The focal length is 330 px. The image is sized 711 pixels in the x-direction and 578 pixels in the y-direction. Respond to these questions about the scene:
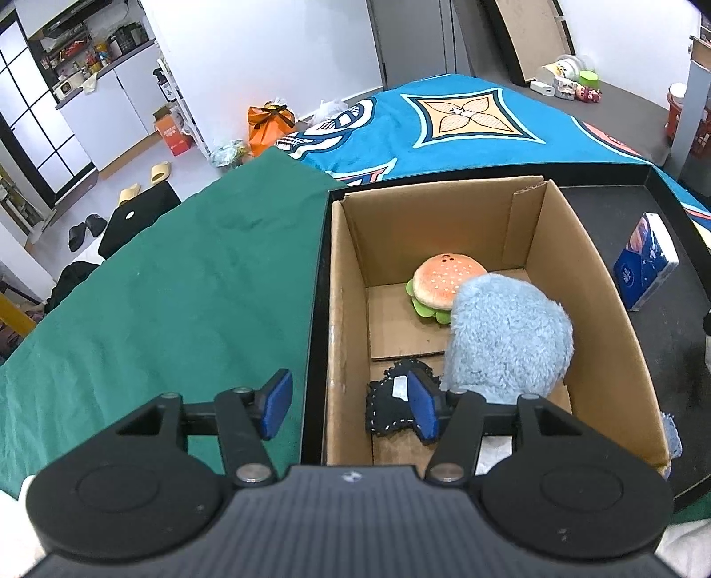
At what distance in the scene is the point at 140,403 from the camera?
0.898 feet

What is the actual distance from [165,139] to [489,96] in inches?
72.18

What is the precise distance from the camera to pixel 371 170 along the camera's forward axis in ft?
1.308

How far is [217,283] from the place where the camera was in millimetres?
342

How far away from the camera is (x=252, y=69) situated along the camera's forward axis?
1.141 m

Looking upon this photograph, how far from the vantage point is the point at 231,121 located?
1296mm

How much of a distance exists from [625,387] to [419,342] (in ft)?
0.485

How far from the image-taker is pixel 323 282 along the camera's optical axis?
286mm

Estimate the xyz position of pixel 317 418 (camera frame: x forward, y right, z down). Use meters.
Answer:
(0.223, -0.024, 0.087)

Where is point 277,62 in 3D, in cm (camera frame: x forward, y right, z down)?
(116.1, -32.1, -102.4)

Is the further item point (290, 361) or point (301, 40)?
point (301, 40)

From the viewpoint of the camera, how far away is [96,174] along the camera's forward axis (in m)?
1.999

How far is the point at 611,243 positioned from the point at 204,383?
0.418 m

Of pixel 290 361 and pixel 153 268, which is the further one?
pixel 153 268

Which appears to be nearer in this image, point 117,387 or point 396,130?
point 117,387

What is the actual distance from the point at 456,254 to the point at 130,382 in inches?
13.65

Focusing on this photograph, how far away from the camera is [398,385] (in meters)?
0.194

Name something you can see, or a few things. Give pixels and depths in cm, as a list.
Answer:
- fluffy blue plush [507,334]: 15.6 cm
- burger plush [445,285]: 22.7 cm
- cardboard box [573,249]: 17.0 cm
